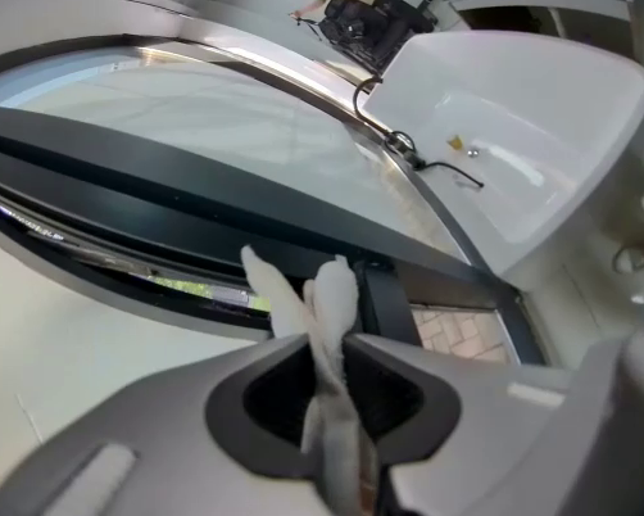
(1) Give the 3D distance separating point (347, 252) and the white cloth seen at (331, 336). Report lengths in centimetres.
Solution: 10.1 centimetres
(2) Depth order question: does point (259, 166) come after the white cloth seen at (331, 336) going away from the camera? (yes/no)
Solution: Yes
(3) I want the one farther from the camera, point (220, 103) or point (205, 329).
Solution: Point (220, 103)
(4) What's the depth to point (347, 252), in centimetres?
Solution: 19.1 centimetres
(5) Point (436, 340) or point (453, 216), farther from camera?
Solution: Point (436, 340)
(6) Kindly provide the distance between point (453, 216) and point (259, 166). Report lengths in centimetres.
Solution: 53.1 centimetres
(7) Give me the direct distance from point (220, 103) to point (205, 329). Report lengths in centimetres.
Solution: 69.8 centimetres
